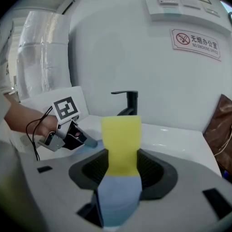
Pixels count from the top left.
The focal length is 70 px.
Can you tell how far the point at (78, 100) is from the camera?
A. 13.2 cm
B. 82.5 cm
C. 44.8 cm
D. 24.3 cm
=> C
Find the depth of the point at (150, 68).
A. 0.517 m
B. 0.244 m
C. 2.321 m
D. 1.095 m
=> B
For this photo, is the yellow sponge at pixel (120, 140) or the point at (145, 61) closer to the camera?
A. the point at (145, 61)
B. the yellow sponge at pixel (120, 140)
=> B
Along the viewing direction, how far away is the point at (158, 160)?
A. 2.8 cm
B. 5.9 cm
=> B
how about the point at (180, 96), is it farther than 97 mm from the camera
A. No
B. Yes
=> B
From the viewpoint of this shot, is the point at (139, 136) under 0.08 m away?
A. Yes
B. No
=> B
